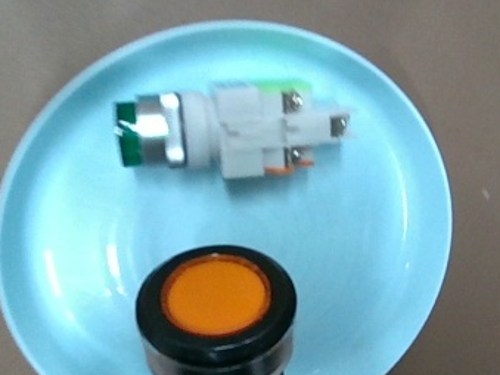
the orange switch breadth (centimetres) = 2.4
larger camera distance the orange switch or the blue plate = blue plate
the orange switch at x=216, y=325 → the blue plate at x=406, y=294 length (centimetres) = 16.1
